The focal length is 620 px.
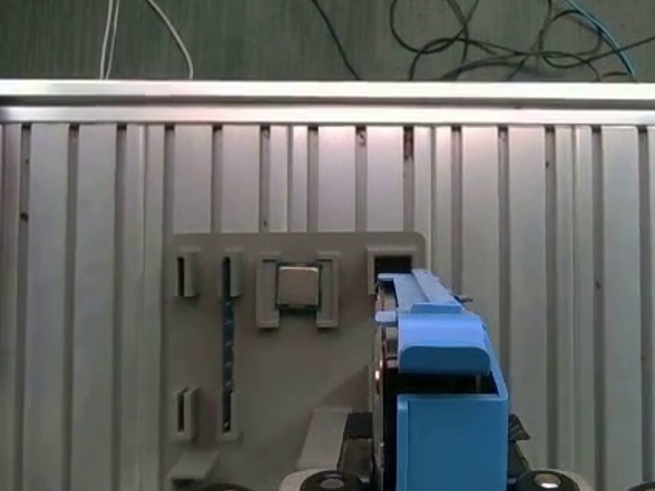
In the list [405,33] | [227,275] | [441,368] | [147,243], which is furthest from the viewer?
[405,33]

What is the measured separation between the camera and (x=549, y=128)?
50.4 cm

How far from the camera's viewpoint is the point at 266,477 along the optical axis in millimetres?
516

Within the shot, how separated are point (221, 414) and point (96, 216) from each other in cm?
19.3

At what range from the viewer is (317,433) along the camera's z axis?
1.480 feet

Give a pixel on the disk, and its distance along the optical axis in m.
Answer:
(450,437), 0.113 m

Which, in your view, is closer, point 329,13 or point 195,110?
point 195,110

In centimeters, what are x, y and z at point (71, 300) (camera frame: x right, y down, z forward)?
(-21.2, 4.5, 53.7)

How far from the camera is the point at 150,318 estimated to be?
1.728 ft

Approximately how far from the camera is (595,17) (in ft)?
4.269

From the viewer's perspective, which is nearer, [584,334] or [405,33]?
[584,334]

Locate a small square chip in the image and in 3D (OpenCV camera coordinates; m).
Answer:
(297,284), at (-0.023, 0.031, 0.497)

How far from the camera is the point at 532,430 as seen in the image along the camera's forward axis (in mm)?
505

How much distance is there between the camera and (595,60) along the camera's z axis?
4.275 ft

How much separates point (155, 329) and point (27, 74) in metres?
1.124

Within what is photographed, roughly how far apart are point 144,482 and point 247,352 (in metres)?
0.137

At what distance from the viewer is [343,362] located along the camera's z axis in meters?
0.508

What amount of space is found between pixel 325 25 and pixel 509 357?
1.039 metres

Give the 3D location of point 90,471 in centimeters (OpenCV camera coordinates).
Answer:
(-19.2, 18.4, 53.3)
